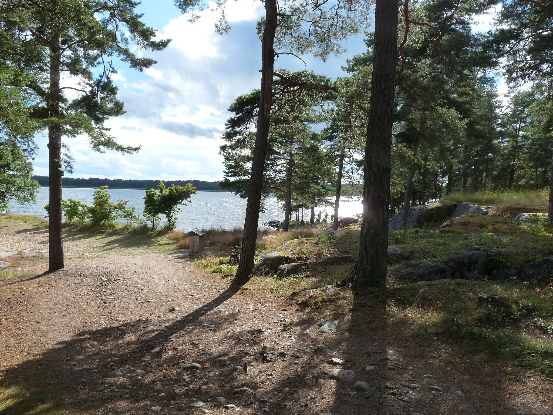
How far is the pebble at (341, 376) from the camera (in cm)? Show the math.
Edges: (328, 374), (355, 375)
Real size ≈ 29.0 cm
Size in pixels = √((355 - 328)² + (375 - 374)²) = 27 px
Focal length ≈ 310 px
Depth = focal length · real size / size in pixels = 310 · 29.0 / 27 = 333.0 cm
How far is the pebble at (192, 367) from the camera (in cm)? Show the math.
Edges: (182, 367), (201, 366)
Real size ≈ 22.8 cm
Size in pixels = √((201 - 182)² + (367 - 366)²) = 19 px
Depth = focal length · real size / size in pixels = 310 · 22.8 / 19 = 372.0 cm
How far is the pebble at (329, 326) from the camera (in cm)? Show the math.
Edges: (320, 323), (338, 323)
Real size ≈ 28.2 cm
Size in pixels = 338 - 320 = 18 px
Depth = focal length · real size / size in pixels = 310 · 28.2 / 18 = 485.7 cm
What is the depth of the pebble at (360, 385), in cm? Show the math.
Edges: (352, 386), (370, 387)
Real size ≈ 17.0 cm
Size in pixels = √((370 - 352)² + (387 - 386)²) = 18 px
Depth = focal length · real size / size in pixels = 310 · 17.0 / 18 = 292.8 cm
